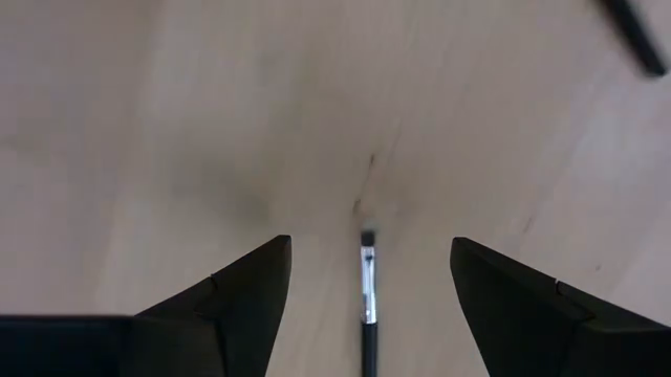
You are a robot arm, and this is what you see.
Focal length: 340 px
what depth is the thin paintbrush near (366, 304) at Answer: 13 cm
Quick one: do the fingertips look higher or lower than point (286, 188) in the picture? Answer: lower
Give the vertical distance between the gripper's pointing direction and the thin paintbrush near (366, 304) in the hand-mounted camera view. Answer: down by 3 cm
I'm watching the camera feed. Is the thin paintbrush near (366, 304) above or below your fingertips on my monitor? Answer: below
